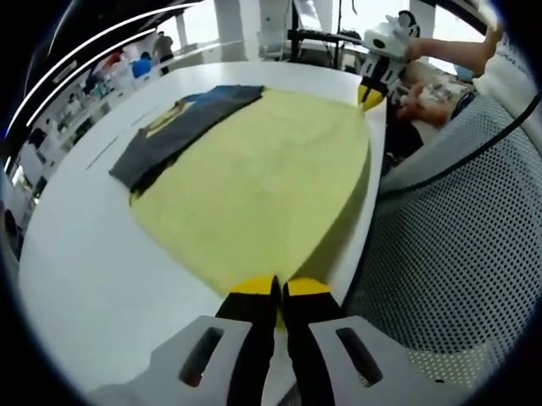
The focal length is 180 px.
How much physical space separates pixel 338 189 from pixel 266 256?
93 mm

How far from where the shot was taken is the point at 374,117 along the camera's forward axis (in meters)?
0.278

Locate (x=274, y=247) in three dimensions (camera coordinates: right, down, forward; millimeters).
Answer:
(-3, 37, 136)

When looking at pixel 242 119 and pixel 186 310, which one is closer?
pixel 186 310

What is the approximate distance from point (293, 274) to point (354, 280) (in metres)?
0.052

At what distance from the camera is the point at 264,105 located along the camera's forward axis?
11.56 inches

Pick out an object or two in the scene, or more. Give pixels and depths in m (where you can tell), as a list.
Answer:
- yellow garment (262, 178): 0.179 m
- white bench (93, 279)
- dark grey folded garment (174, 135): 0.257 m

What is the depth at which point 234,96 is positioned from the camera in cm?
32.4

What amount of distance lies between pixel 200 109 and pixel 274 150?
211 millimetres

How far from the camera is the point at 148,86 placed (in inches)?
24.53

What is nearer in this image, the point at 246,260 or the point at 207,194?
the point at 246,260

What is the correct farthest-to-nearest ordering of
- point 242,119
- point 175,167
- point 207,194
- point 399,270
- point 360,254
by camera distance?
point 242,119 > point 175,167 > point 207,194 > point 360,254 > point 399,270

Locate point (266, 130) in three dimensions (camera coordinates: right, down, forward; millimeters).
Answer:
(-17, -96, 238)

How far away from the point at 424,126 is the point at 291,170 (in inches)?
35.37

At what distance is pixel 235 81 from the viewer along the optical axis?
415 millimetres

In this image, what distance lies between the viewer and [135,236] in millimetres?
156

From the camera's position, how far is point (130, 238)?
0.507 feet

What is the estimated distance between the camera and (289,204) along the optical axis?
15.8 centimetres
